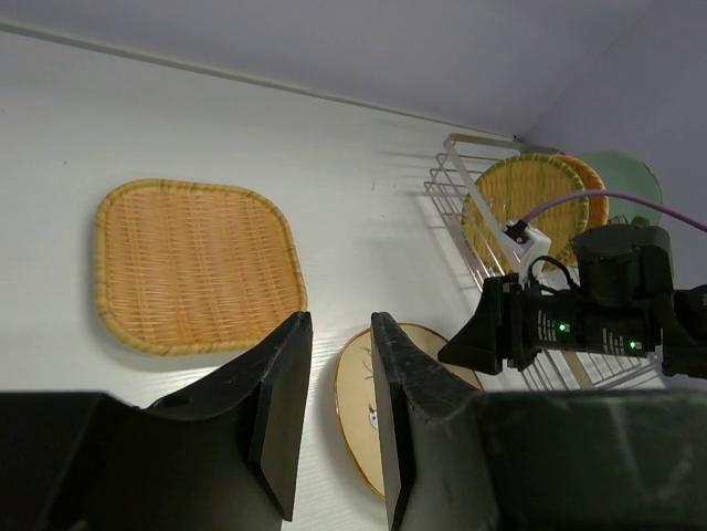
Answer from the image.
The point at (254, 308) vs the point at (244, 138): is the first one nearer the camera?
Yep
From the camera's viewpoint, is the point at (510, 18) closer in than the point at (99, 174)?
Nope
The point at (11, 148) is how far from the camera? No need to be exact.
418 mm
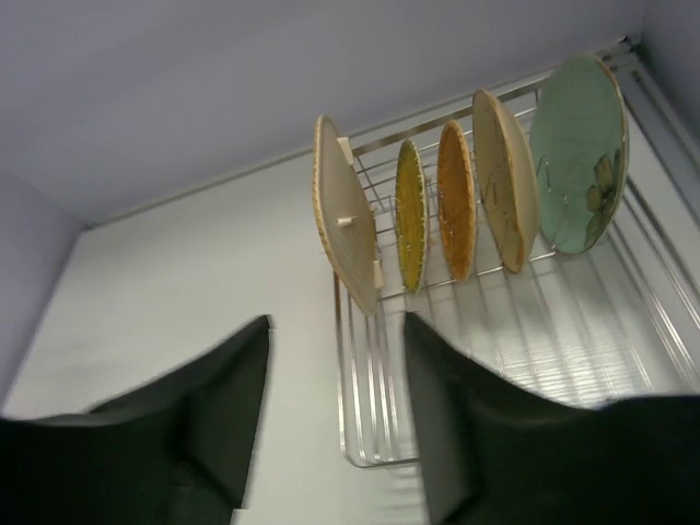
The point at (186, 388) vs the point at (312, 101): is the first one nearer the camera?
Yep
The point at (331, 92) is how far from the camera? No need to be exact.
753 mm
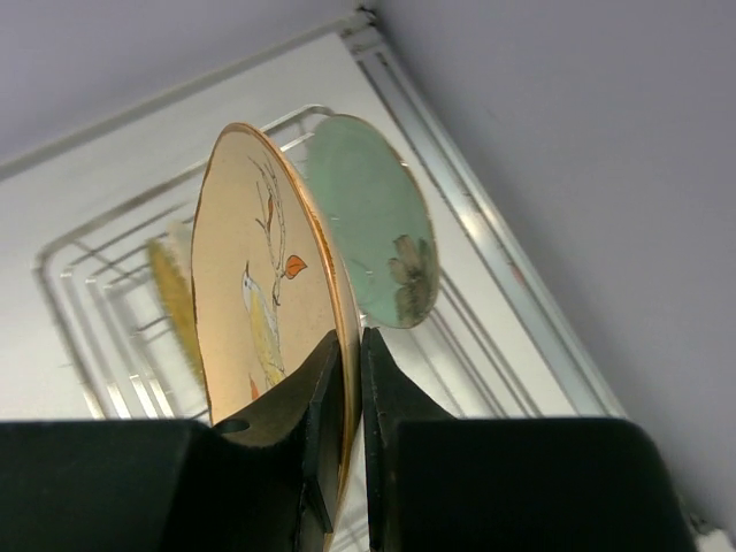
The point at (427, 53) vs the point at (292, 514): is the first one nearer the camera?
Nope
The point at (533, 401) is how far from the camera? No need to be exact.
477 mm
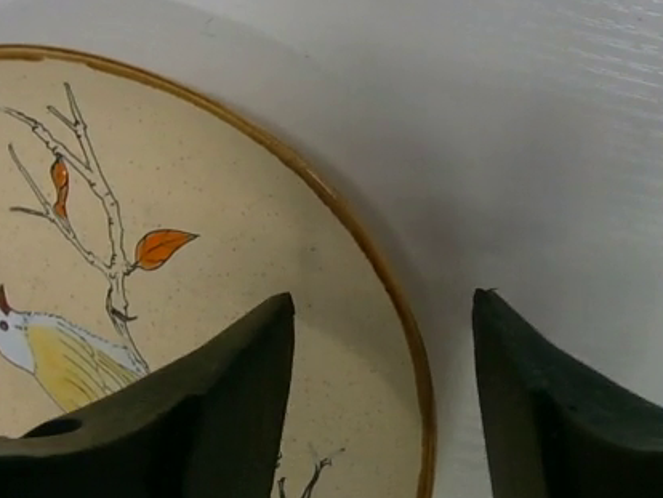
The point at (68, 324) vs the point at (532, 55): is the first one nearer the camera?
Nope
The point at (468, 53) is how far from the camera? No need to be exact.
139 mm
